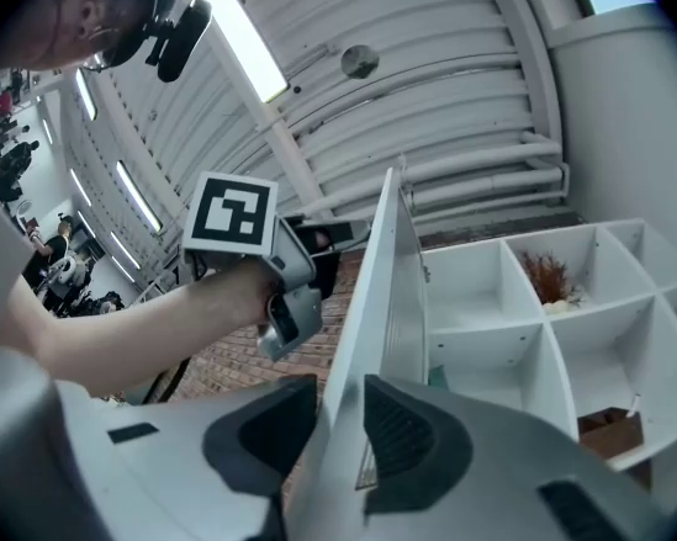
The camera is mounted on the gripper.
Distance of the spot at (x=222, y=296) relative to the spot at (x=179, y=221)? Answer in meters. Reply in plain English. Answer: roughly 3.1 metres
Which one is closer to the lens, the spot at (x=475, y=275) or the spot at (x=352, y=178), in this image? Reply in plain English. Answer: That would be the spot at (x=475, y=275).
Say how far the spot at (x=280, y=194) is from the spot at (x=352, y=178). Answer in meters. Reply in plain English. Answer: Roughly 0.7 metres in a straight line.
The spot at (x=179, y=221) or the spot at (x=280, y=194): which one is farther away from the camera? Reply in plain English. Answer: That would be the spot at (x=179, y=221).
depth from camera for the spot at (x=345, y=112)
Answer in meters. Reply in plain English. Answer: 1.1 metres or so.
